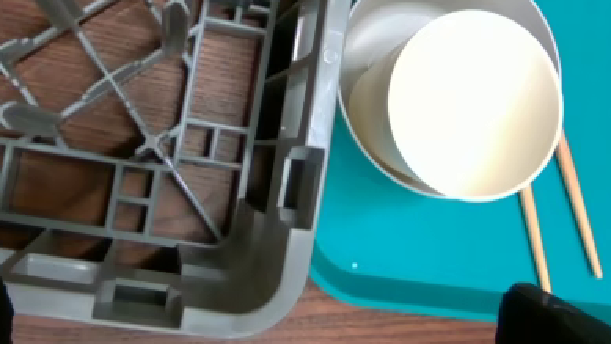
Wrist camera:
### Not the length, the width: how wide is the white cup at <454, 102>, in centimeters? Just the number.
7.8

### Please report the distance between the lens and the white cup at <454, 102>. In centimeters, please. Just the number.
20.5

